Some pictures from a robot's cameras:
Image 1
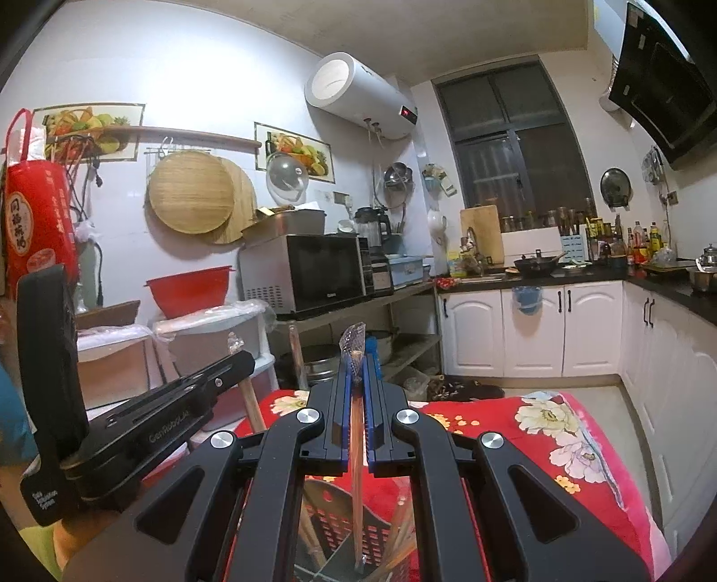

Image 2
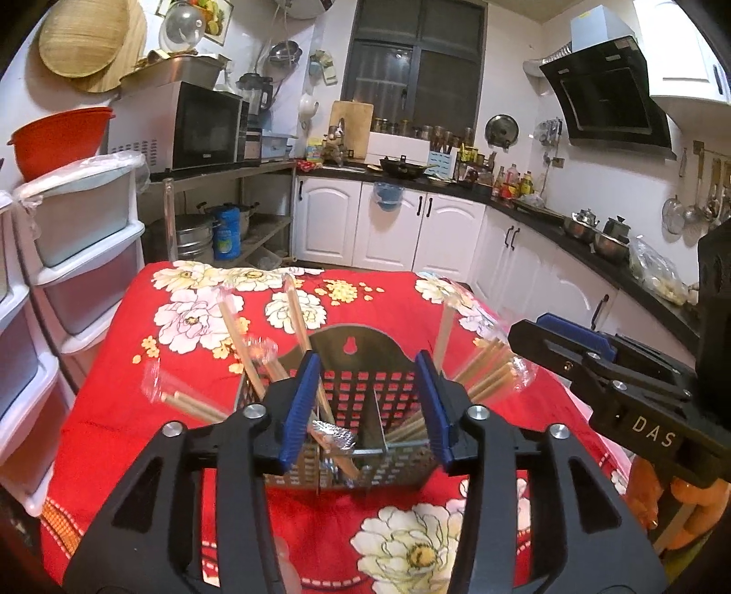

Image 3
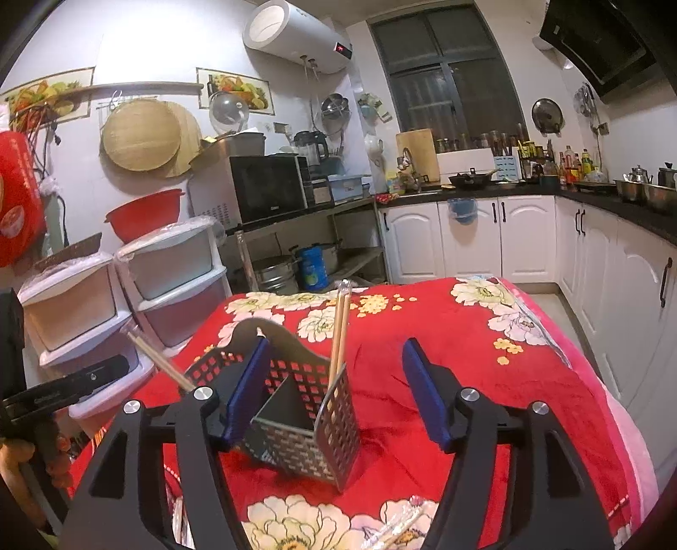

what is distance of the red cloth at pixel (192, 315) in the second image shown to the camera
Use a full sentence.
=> The red cloth at pixel (192, 315) in the second image shown lies at roughly 41.9 cm from the camera.
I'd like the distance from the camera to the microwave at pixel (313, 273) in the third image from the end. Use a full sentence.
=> The z-distance from the camera to the microwave at pixel (313, 273) in the third image from the end is 95.4 cm.
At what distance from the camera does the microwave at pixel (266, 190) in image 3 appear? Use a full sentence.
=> Measured from the camera, the microwave at pixel (266, 190) in image 3 is 95.4 cm away.
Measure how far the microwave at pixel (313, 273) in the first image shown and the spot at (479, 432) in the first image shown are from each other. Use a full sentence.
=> Between the microwave at pixel (313, 273) in the first image shown and the spot at (479, 432) in the first image shown, the distance is 72.5 cm.
